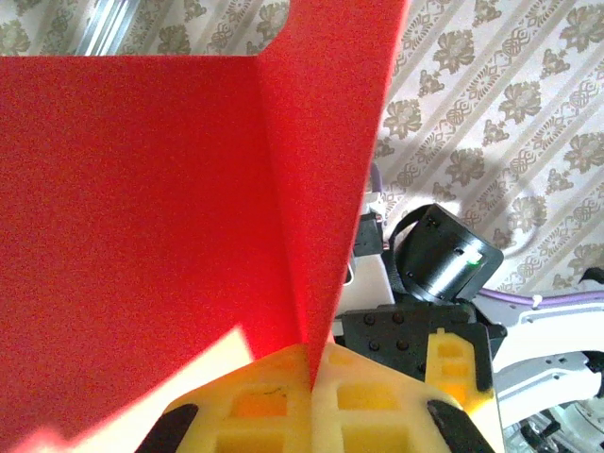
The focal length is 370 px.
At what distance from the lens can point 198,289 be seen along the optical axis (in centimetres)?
13.5

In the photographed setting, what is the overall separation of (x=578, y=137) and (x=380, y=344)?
0.629 meters

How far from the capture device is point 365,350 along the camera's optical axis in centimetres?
20.6

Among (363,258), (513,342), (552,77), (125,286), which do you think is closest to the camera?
(125,286)

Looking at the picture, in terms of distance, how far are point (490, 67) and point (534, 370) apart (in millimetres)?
478

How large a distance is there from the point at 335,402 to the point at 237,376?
21 mm

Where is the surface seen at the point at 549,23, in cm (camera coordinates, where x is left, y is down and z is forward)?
(-39.4, -32.9, 58.7)

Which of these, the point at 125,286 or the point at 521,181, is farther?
the point at 521,181

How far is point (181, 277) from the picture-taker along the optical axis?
0.435 feet

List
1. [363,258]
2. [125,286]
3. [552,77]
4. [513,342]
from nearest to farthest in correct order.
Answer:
[125,286]
[363,258]
[513,342]
[552,77]

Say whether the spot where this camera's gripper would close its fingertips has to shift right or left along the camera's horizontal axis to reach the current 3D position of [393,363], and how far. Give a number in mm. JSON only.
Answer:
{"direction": "right", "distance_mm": 46}

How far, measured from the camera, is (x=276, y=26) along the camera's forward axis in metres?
0.638

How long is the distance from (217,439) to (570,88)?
2.477 ft

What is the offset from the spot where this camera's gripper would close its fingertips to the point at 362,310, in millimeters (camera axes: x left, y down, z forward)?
(-32, 14, 120)

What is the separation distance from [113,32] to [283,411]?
805mm

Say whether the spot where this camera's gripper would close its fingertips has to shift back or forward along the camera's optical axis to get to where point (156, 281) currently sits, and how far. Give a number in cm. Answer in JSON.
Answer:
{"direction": "forward", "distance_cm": 3.6}

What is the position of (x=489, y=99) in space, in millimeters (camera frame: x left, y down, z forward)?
(-315, -218, 623)

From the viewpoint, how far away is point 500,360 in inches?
13.15

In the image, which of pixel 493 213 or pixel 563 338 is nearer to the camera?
pixel 563 338

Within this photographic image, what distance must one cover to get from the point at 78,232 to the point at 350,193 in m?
0.098

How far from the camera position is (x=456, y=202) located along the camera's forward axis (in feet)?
2.189

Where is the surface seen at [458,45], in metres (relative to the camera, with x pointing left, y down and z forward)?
(-0.257, -0.304, 0.612)

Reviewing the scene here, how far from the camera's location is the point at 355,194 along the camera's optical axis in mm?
72

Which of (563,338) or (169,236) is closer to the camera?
(169,236)

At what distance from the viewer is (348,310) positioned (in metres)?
0.217

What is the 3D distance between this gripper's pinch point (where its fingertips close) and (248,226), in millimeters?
65

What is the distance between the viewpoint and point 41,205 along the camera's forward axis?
11.9cm
